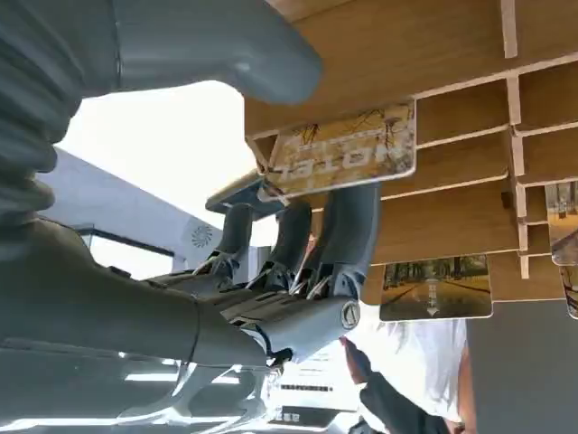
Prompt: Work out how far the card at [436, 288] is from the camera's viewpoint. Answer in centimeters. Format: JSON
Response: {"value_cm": 19.5}

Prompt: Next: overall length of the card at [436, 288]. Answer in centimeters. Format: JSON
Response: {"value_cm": 5.3}

